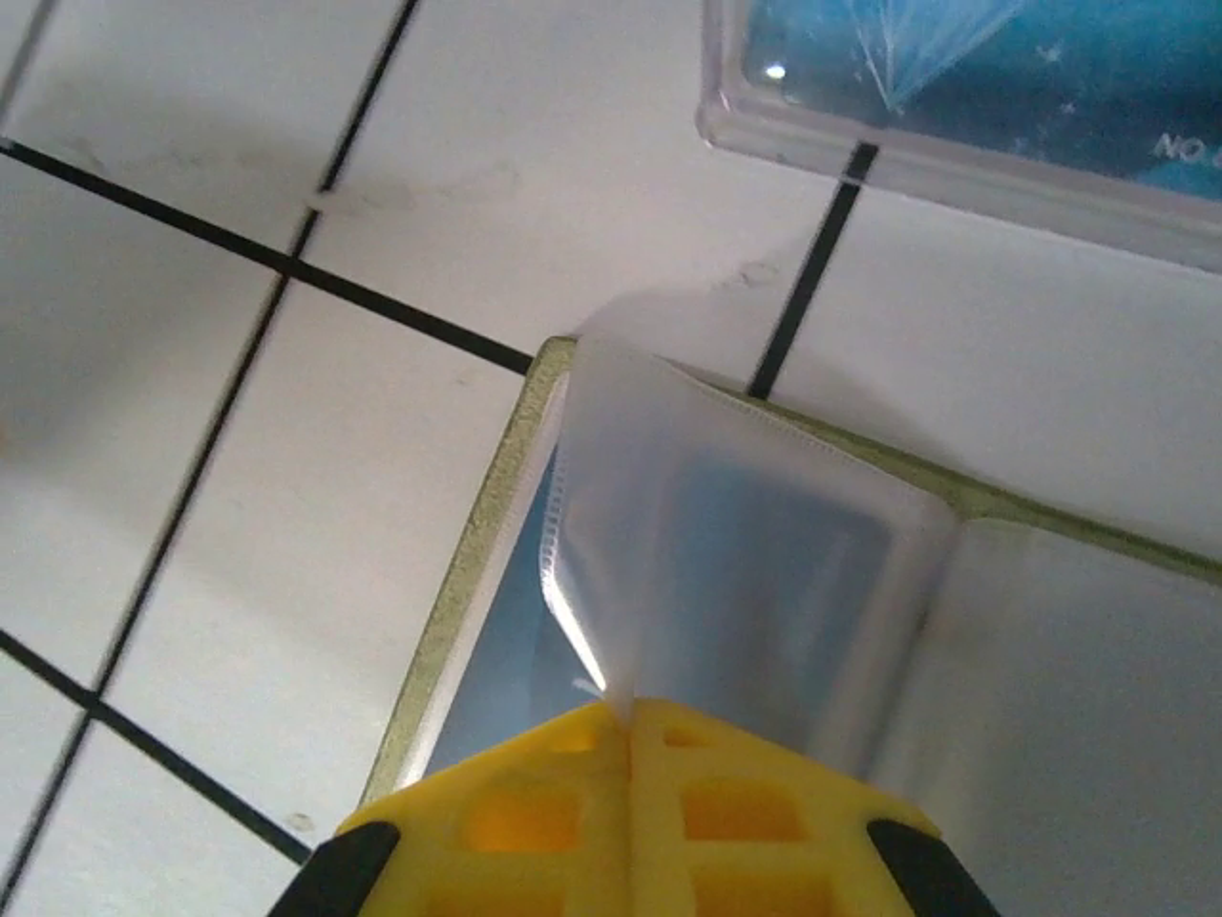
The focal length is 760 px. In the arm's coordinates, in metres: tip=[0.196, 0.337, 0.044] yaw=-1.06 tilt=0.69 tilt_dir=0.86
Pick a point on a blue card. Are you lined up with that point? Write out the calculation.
Blue card: pixel (506, 660)
Where the gripper would land, going straight down: (680, 709)
Offset right in the picture: about -0.030 m
Offset up in the picture: about 0.008 m
Picture right, in the arm's axes = (cos(yaw), sin(yaw)) = (cos(-1.06), sin(-1.06)) = (0.489, -0.872)
Picture up, in the arm's axes = (-sin(yaw), cos(yaw)) = (0.872, 0.489)
Move = offset right * picture right + offset up * picture up = -0.030 * (0.489, -0.872) + 0.008 * (0.872, 0.489) = (-0.008, 0.030) m
New position = tip + move = (0.196, 0.337) + (-0.008, 0.030) = (0.188, 0.367) m
Length of the move = sqrt((-0.008)^2 + 0.030^2) = 0.031 m
Lined up (within 0.02 m)? 0.031 >= 0.02, so no
